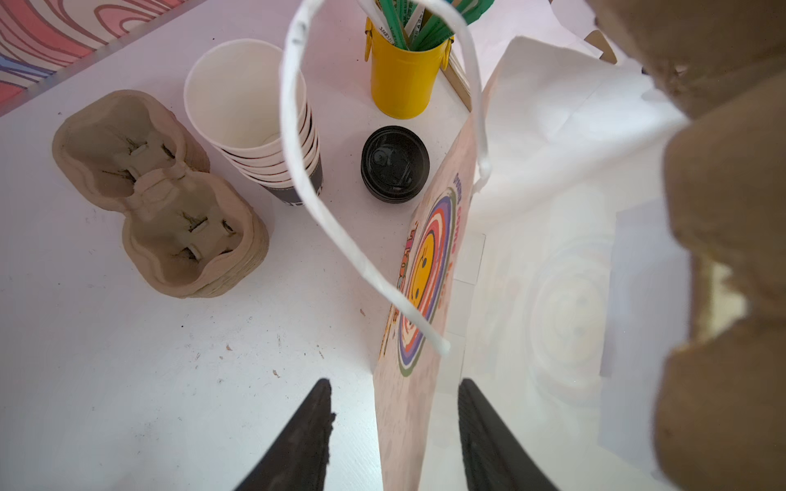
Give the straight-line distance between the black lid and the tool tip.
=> 12.2in.
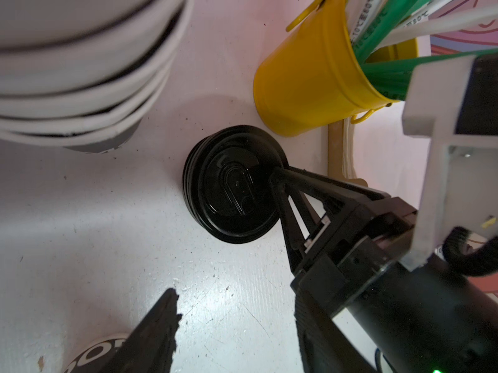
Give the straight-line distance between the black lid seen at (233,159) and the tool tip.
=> 4.3in.
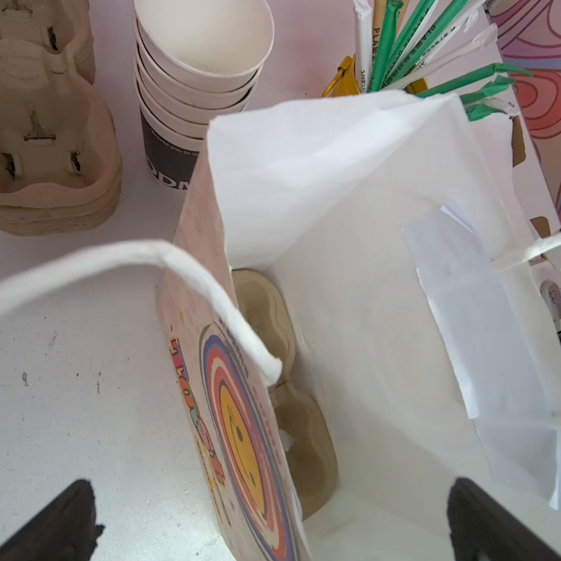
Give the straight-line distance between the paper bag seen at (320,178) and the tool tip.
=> 5.7in.
